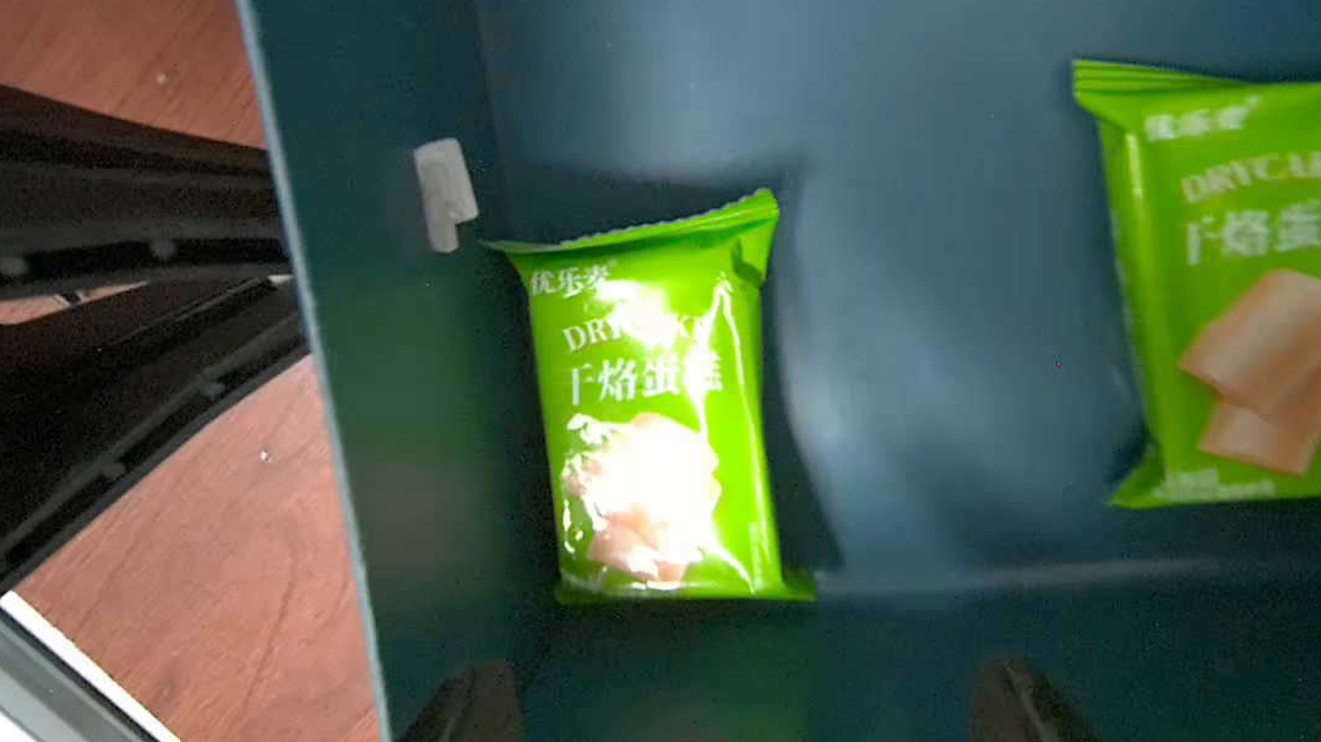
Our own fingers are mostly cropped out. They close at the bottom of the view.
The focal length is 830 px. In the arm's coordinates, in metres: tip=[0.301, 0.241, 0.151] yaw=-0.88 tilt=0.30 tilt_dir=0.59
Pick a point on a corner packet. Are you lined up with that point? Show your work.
Corner packet: pixel (662, 398)
Where the gripper would land: (747, 427)
Offset right in the image ≈ -0.019 m
Offset up in the image ≈ 0.005 m
Image right, in the arm's axes = (cos(yaw), sin(yaw)) = (cos(-0.88), sin(-0.88)) = (0.637, -0.771)
Image up, in the arm's axes = (-sin(yaw), cos(yaw)) = (0.771, 0.637)
Move = offset right × image right + offset up × image up = -0.019 × (0.637, -0.771) + 0.005 × (0.771, 0.637) = (-0.008, 0.018) m
New position = tip + move = (0.301, 0.241) + (-0.008, 0.018) = (0.293, 0.259) m
Length of the move = √((-0.008)² + 0.018²) = 0.01970 m
Lined up (within 0.02 m)? 0.01970 < 0.02, so yes
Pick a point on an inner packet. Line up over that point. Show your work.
Inner packet: pixel (1266, 276)
Where the gripper would land: (747, 427)
Offset right in the image ≈ 0.105 m
Offset up in the image ≈ 0.034 m
Image right, in the arm's axes = (cos(yaw), sin(yaw)) = (cos(-0.88), sin(-0.88)) = (0.637, -0.771)
Image up, in the arm's axes = (-sin(yaw), cos(yaw)) = (0.771, 0.637)
Move = offset right × image right + offset up × image up = 0.105 × (0.637, -0.771) + 0.034 × (0.771, 0.637) = (0.093, -0.059) m
New position = tip + move = (0.301, 0.241) + (0.093, -0.059) = (0.394, 0.182) m
Length of the move = √(0.093² + (-0.059)²) = 0.110 m
Lined up before the move (within 0.02 m)? 0.110 ≥ 0.02, so no
